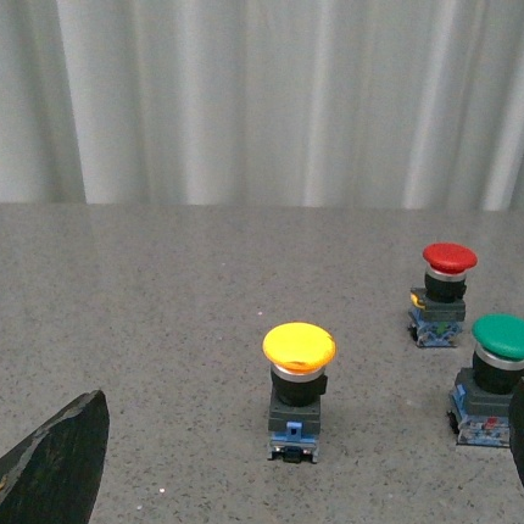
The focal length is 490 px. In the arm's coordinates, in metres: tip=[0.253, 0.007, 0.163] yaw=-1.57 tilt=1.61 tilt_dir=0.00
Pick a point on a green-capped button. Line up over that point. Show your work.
Green-capped button: at (500, 379)
Where the gripper would land: below the image
Error right in the image ≈ 0.129 m
Error up in the image ≈ 0.136 m
Image right, in the arm's axes = (cos(yaw), sin(yaw)) = (cos(-1.57), sin(-1.57)) = (0.001, -1.000)
Image up, in the arm's axes = (-sin(yaw), cos(yaw)) = (1.000, 0.001)
Move = error right · image right + error up · image up = 0.129 · (0.001, -1.000) + 0.136 · (1.000, 0.001) = (0.136, -0.129) m
New position = tip + move = (0.253, 0.007) + (0.136, -0.129) = (0.389, -0.122) m
Distance to move = √(0.136² + (-0.129)²) = 0.187 m
Already lined up (within 0.02 m)? 0.187 ≥ 0.02, so no
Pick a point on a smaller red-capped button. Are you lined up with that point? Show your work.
Smaller red-capped button: at (442, 293)
Where the gripper would land: below the image
Error right in the image ≈ 0.135 m
Error up in the image ≈ 0.244 m
Image right, in the arm's axes = (cos(yaw), sin(yaw)) = (cos(-1.57), sin(-1.57)) = (0.001, -1.000)
Image up, in the arm's axes = (-sin(yaw), cos(yaw)) = (1.000, 0.001)
Move = error right · image right + error up · image up = 0.135 · (0.001, -1.000) + 0.244 · (1.000, 0.001) = (0.244, -0.135) m
New position = tip + move = (0.253, 0.007) + (0.244, -0.135) = (0.497, -0.128) m
Distance to move = √(0.244² + (-0.135)²) = 0.279 m
Lined up (within 0.02 m)? 0.279 ≥ 0.02, so no
